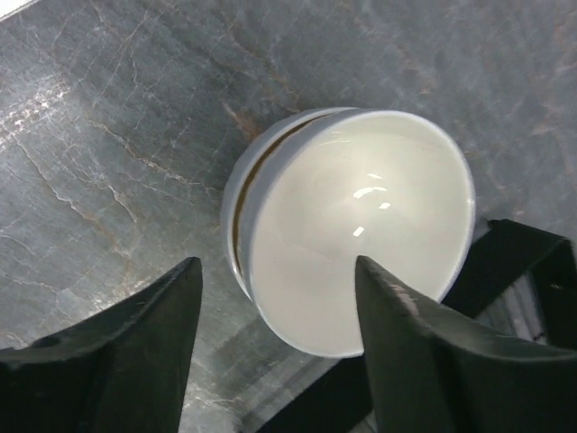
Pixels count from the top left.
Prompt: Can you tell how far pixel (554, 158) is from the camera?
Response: 351 mm

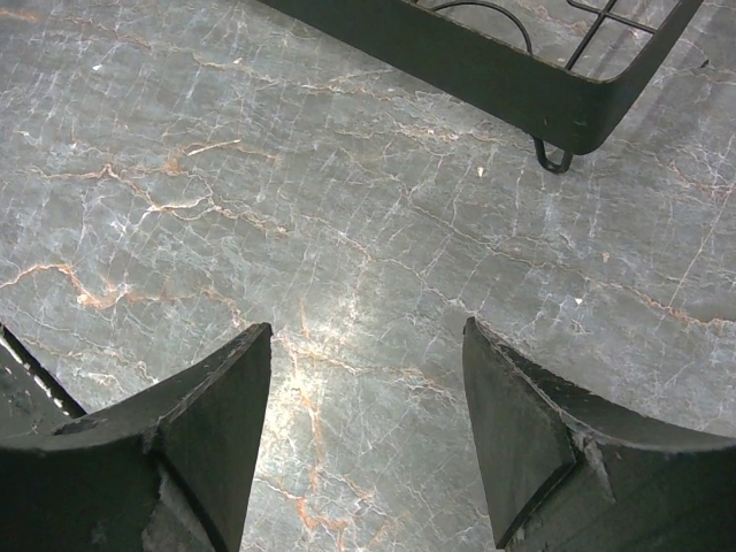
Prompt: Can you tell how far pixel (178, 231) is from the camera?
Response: 284 mm

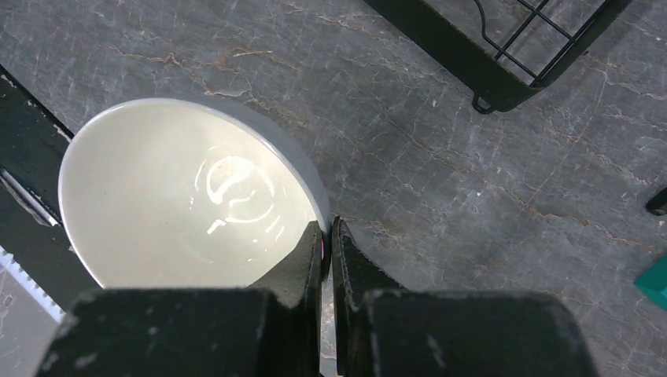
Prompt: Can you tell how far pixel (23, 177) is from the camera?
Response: 304 mm

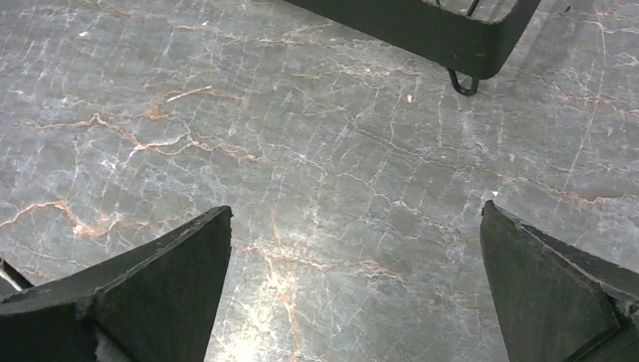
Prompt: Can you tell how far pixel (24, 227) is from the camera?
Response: 315 mm

